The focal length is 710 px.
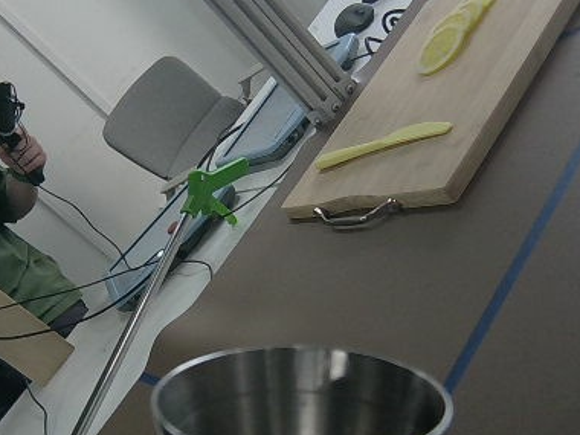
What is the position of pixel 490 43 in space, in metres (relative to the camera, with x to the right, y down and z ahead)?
(0.179, -0.156, 0.664)

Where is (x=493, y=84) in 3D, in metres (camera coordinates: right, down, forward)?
(0.166, -0.108, 0.604)

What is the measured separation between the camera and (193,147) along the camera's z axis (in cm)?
229.3

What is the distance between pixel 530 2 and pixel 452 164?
207 millimetres

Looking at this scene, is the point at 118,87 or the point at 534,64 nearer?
the point at 534,64

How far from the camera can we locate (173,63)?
2.398 meters

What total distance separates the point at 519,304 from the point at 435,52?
36.1 cm

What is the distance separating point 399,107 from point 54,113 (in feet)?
7.071

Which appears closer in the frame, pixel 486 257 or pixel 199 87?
pixel 486 257

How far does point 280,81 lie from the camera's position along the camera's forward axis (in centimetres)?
83.4

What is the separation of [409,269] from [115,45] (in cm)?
246.5

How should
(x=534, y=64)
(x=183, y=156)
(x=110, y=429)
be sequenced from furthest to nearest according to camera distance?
(x=183, y=156)
(x=110, y=429)
(x=534, y=64)

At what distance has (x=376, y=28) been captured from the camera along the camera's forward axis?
1.340 m

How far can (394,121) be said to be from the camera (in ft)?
2.263

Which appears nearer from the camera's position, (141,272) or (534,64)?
(534,64)

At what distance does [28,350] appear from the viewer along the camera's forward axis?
1.223 metres

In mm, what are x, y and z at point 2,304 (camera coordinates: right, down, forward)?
(-505, 152, 1210)

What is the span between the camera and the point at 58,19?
8.687ft

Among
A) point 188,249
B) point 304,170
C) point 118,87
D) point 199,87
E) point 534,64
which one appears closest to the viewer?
point 534,64

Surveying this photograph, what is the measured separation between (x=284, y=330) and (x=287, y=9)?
15.77 inches

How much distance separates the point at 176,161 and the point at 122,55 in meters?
0.737

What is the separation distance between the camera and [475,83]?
2.059ft

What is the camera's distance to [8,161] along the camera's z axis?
1.434m
